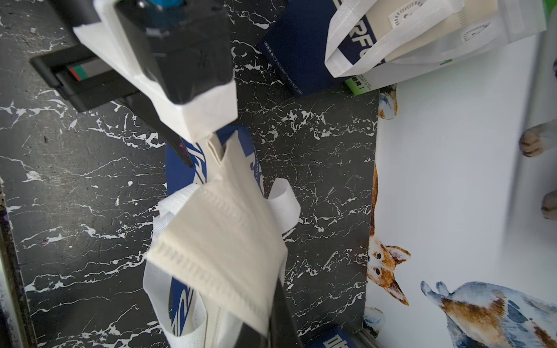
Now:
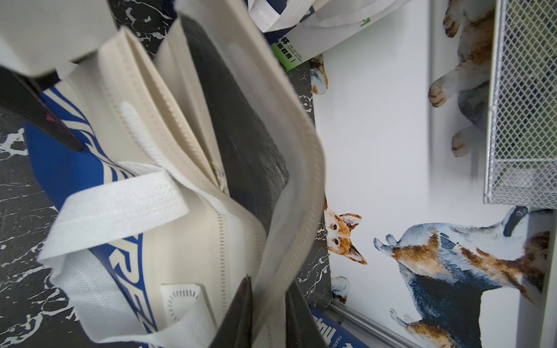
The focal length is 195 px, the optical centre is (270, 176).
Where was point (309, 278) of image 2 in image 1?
[341, 298]
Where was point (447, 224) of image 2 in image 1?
[520, 293]
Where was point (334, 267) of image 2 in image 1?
[370, 297]
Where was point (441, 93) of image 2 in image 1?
[537, 142]
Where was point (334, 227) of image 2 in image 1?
[378, 256]
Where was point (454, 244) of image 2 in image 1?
[526, 319]
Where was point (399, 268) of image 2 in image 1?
[446, 322]
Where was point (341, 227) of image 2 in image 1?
[385, 258]
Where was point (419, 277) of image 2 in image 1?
[471, 341]
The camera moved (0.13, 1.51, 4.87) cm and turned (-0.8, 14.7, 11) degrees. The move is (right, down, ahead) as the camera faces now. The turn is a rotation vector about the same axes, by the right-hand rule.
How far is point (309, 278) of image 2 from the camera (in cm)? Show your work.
Match in image 1: (341, 298)
Lens distortion: small, but non-square pixels can throw off triangulation
Estimated depth ≈ 54.7 cm
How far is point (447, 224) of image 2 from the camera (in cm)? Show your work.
Match in image 1: (520, 293)
Lens distortion: small, but non-square pixels can throw off triangulation
Estimated depth ≈ 40.3 cm
